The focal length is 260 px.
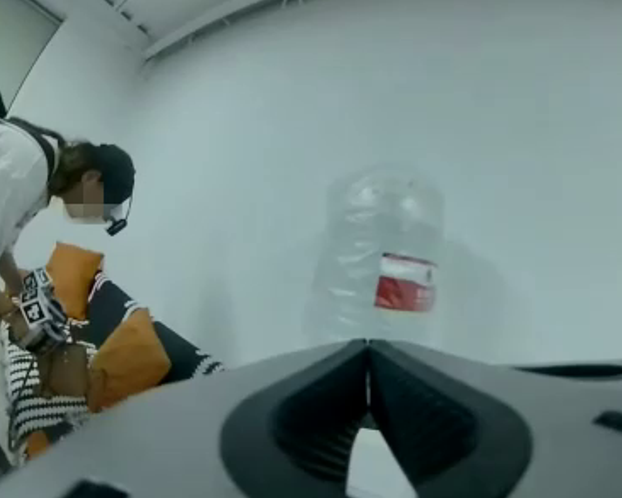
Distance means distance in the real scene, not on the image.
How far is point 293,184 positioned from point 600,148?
3.438 ft

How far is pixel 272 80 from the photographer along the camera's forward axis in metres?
1.15

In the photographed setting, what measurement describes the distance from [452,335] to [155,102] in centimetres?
248.5

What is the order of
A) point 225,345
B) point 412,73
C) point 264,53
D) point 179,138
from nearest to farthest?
1. point 412,73
2. point 225,345
3. point 264,53
4. point 179,138

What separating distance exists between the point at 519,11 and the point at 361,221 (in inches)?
45.61

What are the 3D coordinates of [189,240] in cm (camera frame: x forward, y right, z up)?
(120.9, -57.5, 3.1)

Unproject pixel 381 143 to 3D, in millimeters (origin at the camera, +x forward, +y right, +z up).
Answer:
(787, 228, 354)

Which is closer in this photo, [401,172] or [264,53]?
[401,172]

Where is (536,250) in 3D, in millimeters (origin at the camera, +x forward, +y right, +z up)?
(508, 577, -21)

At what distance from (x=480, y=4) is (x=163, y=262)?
1.93 meters

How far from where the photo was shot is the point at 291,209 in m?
0.93

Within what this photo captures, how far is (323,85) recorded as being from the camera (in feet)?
3.17

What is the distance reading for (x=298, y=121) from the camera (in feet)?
3.27

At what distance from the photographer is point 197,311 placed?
1.10 metres

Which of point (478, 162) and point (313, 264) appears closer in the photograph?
point (478, 162)

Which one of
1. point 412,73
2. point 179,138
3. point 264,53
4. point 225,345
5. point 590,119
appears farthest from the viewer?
point 179,138

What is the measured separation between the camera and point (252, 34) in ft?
4.50

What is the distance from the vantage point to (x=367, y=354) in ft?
0.34

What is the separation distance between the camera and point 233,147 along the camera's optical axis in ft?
3.86

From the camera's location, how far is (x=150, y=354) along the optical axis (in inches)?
34.69

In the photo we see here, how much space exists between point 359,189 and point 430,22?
37.43 inches

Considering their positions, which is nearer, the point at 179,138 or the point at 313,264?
the point at 313,264

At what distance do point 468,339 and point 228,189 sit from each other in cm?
107.1
